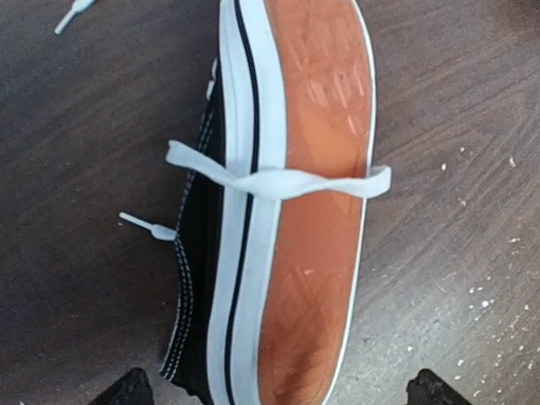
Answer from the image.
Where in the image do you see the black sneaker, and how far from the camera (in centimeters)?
(x=304, y=162), 12cm
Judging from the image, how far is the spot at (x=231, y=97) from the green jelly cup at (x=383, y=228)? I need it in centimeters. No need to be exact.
I can't answer that: there isn't a green jelly cup in the photo.
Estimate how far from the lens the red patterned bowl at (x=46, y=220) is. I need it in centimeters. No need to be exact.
I don't see the red patterned bowl anywhere in the frame.
